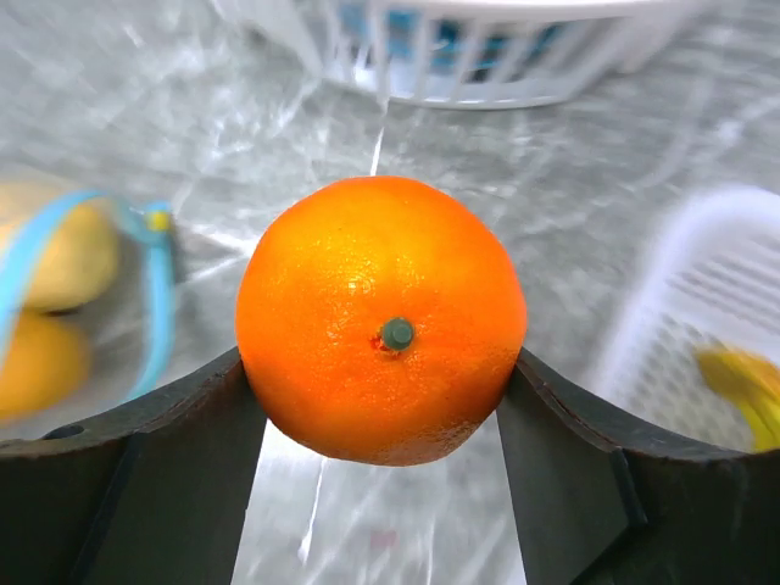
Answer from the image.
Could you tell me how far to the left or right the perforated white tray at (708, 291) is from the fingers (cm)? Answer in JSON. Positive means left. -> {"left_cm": -19.5}
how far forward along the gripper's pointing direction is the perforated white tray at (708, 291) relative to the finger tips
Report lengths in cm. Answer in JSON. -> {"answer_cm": 10.7}
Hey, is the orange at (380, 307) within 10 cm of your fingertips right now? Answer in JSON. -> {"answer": true}
